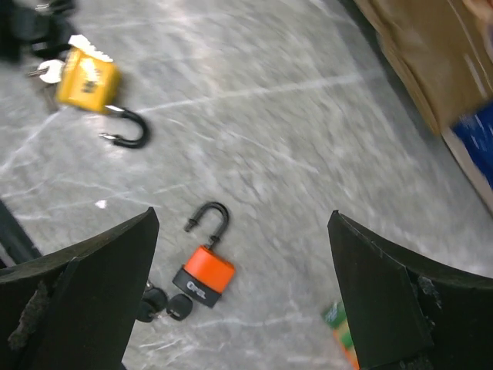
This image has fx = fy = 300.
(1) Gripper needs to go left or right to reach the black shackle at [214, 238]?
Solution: left
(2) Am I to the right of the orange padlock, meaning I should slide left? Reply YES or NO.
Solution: YES
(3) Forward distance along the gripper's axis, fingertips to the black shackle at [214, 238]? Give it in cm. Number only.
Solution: 6.4
